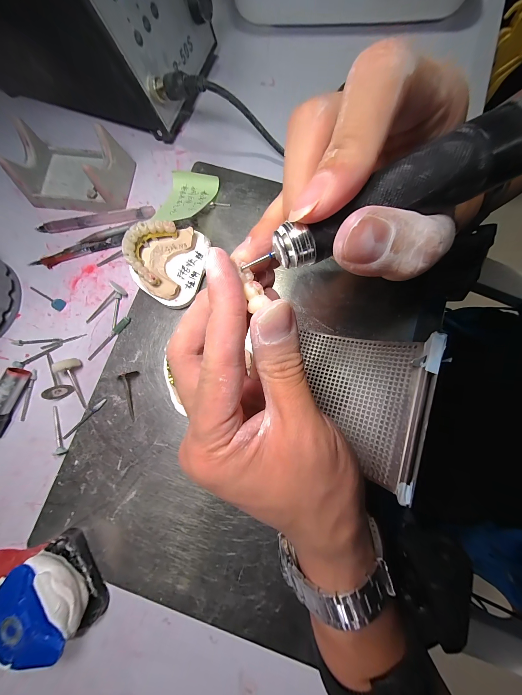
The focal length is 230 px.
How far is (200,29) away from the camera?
0.24m

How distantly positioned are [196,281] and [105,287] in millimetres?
95

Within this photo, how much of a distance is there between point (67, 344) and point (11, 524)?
15.7cm

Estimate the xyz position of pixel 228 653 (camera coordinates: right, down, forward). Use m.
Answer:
(-0.025, 0.231, 0.172)

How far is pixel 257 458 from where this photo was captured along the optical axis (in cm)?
9.3

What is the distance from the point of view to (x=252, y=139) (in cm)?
25.6

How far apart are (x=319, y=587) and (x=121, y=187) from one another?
1.163 feet

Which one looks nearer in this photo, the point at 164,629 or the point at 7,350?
the point at 164,629

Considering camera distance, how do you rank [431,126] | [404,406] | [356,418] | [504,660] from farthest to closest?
[504,660], [356,418], [404,406], [431,126]

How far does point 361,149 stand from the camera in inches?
2.73

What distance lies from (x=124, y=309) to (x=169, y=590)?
9.59 inches

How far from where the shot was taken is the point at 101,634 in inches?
7.01

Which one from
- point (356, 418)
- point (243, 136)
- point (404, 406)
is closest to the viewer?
point (404, 406)

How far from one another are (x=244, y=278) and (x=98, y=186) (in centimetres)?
23.1

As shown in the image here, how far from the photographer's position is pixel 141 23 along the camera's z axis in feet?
0.65

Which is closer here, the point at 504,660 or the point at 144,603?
the point at 144,603

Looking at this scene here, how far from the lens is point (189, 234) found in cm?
21.5

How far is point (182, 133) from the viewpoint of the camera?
262 millimetres

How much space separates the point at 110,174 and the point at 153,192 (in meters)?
0.04

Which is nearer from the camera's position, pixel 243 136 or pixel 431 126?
pixel 431 126

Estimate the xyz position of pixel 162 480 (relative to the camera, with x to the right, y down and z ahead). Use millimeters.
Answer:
(-85, 114, 196)

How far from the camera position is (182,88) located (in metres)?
0.21

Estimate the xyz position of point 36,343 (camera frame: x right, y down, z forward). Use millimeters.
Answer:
(-216, -3, 220)
